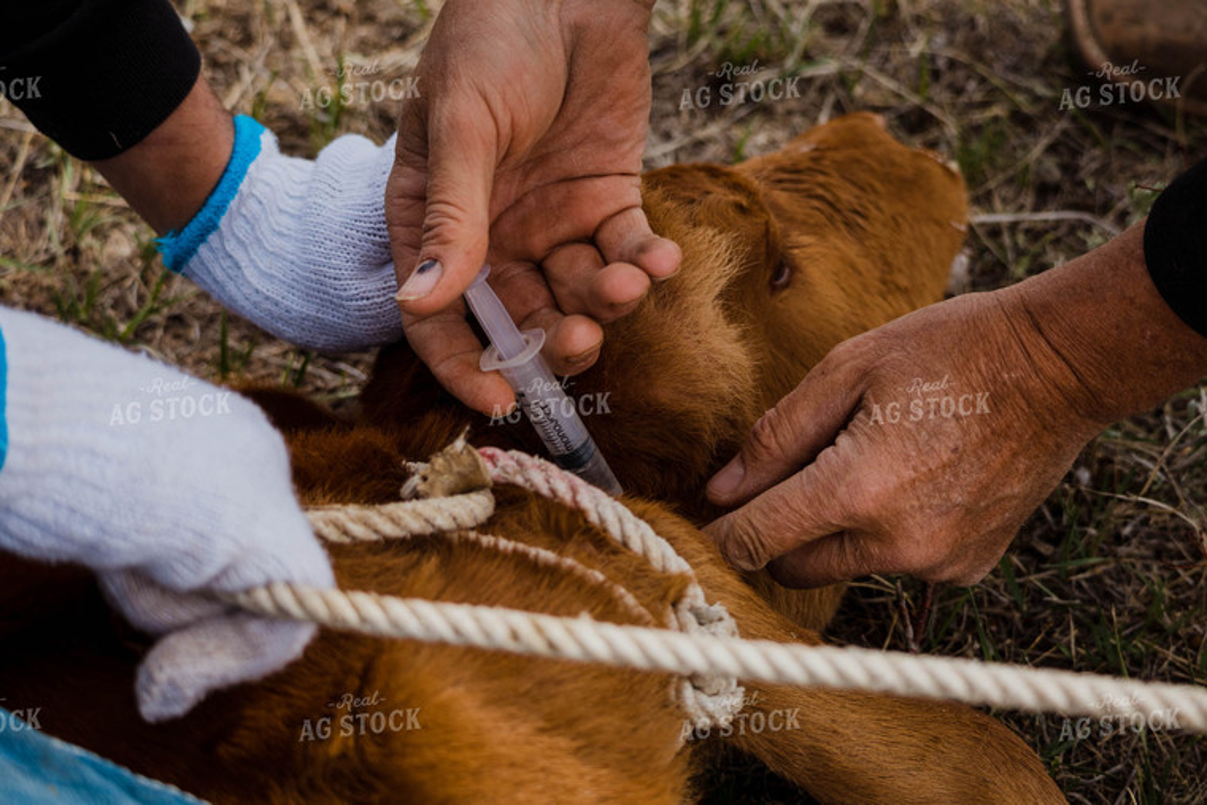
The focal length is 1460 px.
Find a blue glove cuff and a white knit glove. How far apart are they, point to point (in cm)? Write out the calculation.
Blue glove cuff: pixel (216, 200), depth ≈ 76.4 cm
White knit glove: pixel (299, 243), depth ≈ 73.6 cm
Gap in the image plane ≈ 5.5 cm
Depth gap = 76.4 − 73.6 = 2.8 cm
Distance = √(gap in the image plane² + depth gap²) = √(5.5² + 2.8²) = 6.2 cm
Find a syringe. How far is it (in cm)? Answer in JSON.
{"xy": [537, 388], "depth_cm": 63.1}
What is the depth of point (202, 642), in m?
0.475
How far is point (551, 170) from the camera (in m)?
0.719
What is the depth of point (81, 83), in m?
0.740
